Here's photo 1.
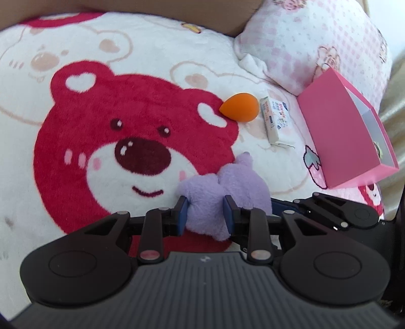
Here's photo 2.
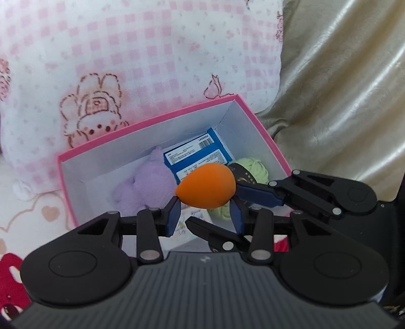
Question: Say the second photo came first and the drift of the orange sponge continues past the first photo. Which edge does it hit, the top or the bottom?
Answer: the top

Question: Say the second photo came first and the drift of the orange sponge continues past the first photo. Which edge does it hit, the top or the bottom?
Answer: the top

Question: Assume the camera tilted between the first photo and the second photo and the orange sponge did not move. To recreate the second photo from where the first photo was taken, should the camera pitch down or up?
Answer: up

